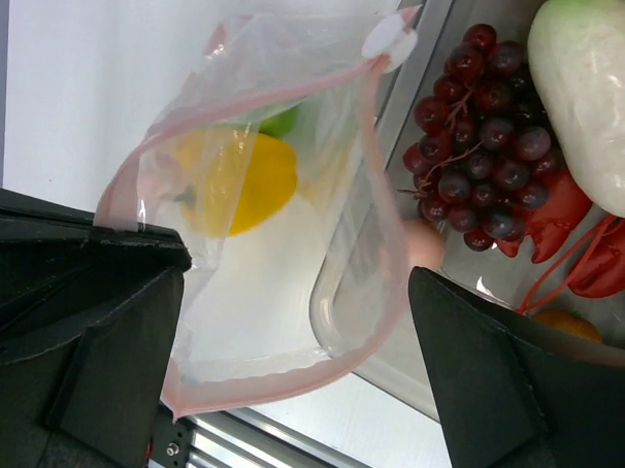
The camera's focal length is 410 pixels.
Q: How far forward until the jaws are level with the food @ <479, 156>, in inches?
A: 4.4
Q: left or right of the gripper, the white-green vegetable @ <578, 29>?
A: right
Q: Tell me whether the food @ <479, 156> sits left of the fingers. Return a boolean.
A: False
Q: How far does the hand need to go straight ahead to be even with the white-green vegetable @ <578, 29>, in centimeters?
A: 12.9
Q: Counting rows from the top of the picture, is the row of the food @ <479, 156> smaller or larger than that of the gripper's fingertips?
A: Smaller
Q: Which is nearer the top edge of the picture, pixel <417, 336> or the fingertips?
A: The fingertips
